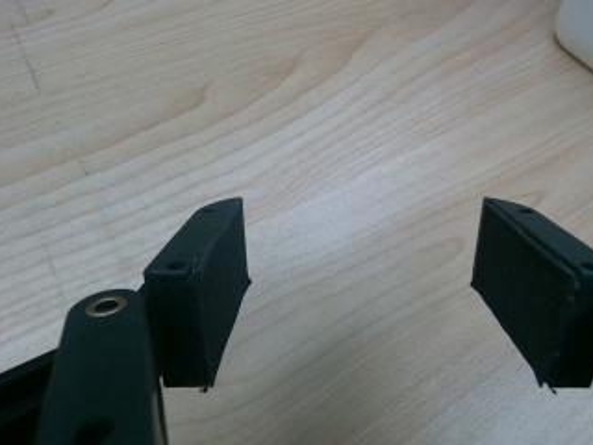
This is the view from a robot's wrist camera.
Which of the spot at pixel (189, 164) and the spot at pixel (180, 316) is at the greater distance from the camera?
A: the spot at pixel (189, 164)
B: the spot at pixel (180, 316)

A

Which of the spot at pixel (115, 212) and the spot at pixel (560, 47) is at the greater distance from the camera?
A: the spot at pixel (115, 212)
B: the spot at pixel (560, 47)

B

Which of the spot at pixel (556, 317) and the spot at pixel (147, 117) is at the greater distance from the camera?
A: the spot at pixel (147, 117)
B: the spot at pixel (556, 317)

A

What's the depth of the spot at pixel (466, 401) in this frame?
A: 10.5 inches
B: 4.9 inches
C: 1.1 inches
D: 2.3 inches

B

